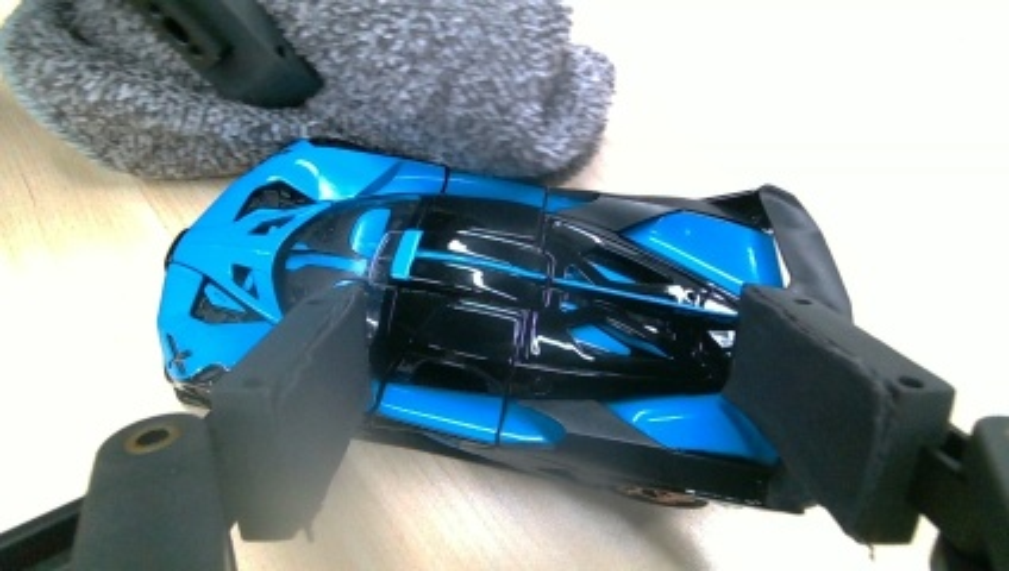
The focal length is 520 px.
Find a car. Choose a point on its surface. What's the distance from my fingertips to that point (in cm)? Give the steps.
Where the fingertips would meet: pixel (544, 315), depth ~ 11.2 cm
Car: pixel (555, 291), depth ~ 9.1 cm
Ahead = object depth - fingertip depth = 9.1 - 11.2 = -2.1 cm
Right of the fingertips ~ 0.0 cm
Down from the fingertips ~ -0.5 cm
Total distance = sqrt(ahead**2 + right**2 + down**2) = sqrt((-2.1)**2 + 0.0**2 + (-0.5)**2) = 2.2 cm
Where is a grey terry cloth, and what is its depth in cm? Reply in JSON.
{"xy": [465, 89], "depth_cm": 11.7}
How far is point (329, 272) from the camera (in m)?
0.10
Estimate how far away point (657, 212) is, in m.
0.10
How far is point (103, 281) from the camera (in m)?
0.14
